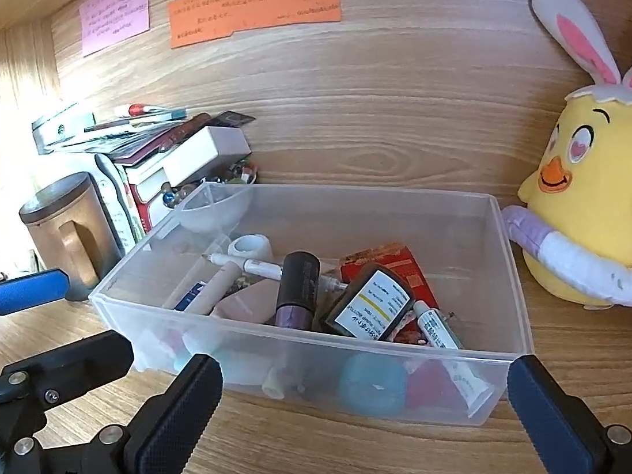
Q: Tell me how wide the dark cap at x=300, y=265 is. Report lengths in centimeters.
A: 2.4 centimeters
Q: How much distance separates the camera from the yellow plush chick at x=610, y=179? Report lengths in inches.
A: 7.3 inches
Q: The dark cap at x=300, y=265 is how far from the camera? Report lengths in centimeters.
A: 23.6 centimeters
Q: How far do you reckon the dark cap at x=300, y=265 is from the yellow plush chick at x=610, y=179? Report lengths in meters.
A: 0.215 meters
